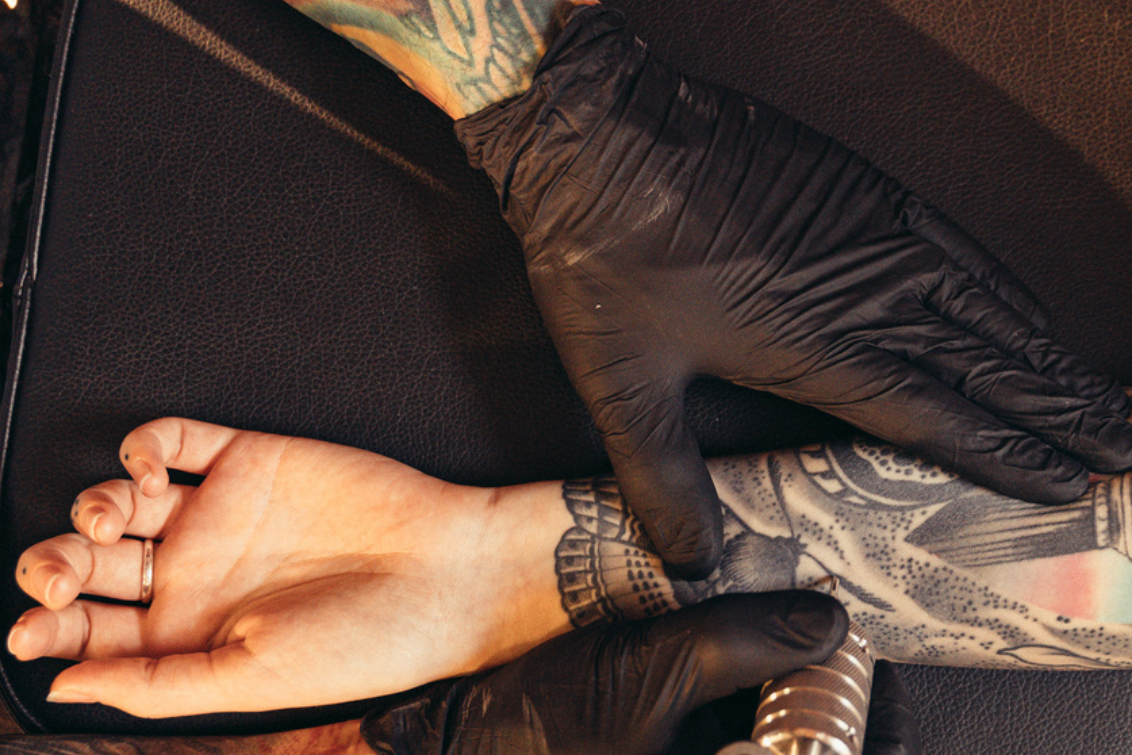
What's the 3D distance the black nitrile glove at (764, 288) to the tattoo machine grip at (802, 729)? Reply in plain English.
Best guess: 12.7cm.
